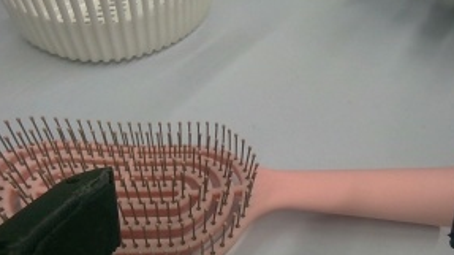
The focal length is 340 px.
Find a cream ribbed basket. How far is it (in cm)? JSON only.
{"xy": [97, 13], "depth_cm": 20.1}
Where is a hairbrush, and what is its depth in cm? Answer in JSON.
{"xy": [195, 187], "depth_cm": 17.0}
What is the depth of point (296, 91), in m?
0.242
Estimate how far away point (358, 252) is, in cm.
17.0
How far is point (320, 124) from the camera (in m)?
0.224
